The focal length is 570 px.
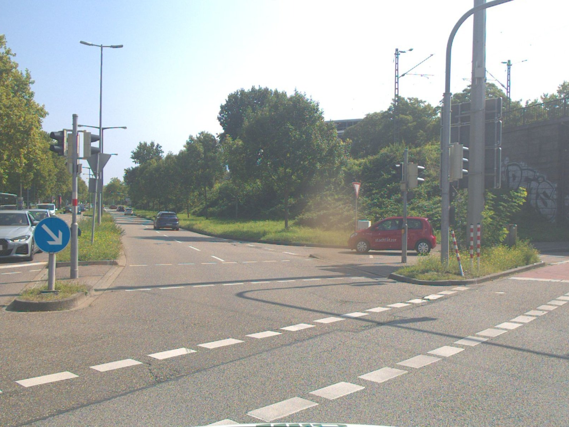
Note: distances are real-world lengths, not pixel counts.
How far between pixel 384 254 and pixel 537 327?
14048 mm

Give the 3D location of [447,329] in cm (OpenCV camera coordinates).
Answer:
(220, 149, 782)

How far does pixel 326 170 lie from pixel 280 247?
34.3 ft

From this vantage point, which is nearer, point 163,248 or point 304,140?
point 163,248

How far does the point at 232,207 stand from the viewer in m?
61.4

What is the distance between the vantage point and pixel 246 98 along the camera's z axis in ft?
224

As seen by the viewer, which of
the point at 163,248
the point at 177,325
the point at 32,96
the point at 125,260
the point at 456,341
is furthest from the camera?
the point at 32,96

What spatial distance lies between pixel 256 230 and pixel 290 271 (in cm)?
2301

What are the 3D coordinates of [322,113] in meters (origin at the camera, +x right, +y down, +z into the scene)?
(2.27, -5.66, 34.16)

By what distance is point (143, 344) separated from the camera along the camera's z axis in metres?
6.71

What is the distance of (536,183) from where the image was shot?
33627 millimetres

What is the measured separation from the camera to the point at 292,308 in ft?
31.0

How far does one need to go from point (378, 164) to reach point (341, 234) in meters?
12.6

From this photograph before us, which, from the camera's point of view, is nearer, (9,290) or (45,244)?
(45,244)

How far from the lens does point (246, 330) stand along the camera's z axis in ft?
25.0

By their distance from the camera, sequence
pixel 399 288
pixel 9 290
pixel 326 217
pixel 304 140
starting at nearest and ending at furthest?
pixel 9 290 → pixel 399 288 → pixel 304 140 → pixel 326 217

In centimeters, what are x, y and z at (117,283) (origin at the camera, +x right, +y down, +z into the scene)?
(-357, 144, 1224)

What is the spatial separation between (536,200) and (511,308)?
26381mm

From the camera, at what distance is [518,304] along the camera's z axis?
1008 cm

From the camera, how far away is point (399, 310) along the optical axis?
9299 millimetres

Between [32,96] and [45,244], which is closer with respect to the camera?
[45,244]

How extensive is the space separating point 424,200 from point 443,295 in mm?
23595

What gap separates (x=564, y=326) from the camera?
8231mm
